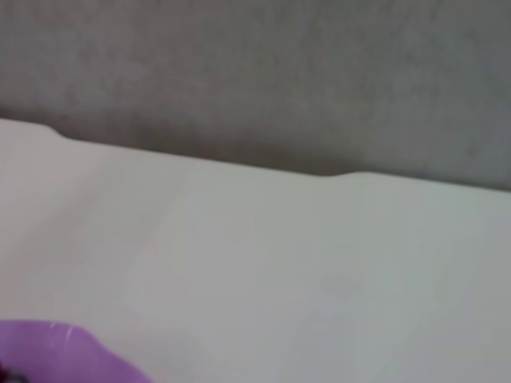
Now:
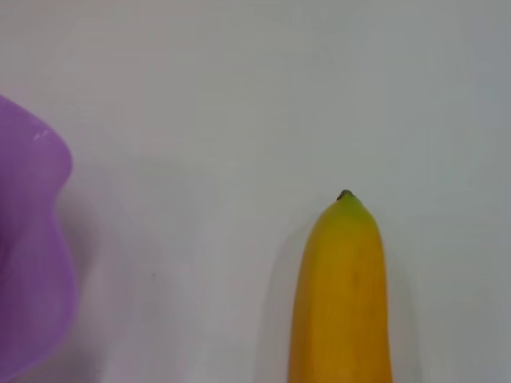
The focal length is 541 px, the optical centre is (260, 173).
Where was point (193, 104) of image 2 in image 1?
[238, 333]
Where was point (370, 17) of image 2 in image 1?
[374, 245]
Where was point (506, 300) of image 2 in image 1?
out of view
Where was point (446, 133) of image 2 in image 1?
[442, 349]
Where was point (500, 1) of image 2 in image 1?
[480, 224]
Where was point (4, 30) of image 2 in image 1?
[95, 278]
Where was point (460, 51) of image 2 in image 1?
[449, 273]
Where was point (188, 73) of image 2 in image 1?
[234, 305]
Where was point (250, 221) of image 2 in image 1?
out of view
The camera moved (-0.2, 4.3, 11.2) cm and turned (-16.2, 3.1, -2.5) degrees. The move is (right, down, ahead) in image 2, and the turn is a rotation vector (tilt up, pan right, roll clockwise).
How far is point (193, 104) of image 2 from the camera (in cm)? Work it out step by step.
Match in image 1: (238, 333)
Lens distortion: small
Corrected for the turn = (238, 333) rotated by (16.2, -3.1, 2.5) degrees = (206, 174)
Parallax in y = 174 - 104 = 70 px
Pixels from centre = 174 - 173 = 1 px
Depth = (focal length * move down - pixels from centre * move ahead) / parallax = (541 * 4.3 - 1 * 11.2) / 70 = (2326.3 - 11.2) / 70 = 2315.1 / 70 = 33.1 cm
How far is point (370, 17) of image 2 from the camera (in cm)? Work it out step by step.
Match in image 1: (374, 245)
Lens distortion: small
Corrected for the turn = (374, 245) rotated by (16.2, -3.1, 2.5) degrees = (344, 95)
Parallax in y = 95 - 17 = 78 px
Pixels from centre = 95 - 173 = -78 px
Depth = (focal length * move down - pixels from centre * move ahead) / parallax = (541 * 4.3 - (-78) * 11.2) / 78 = (2326.3 - (-873.6)) / 78 = 3199.9 / 78 = 41.0 cm
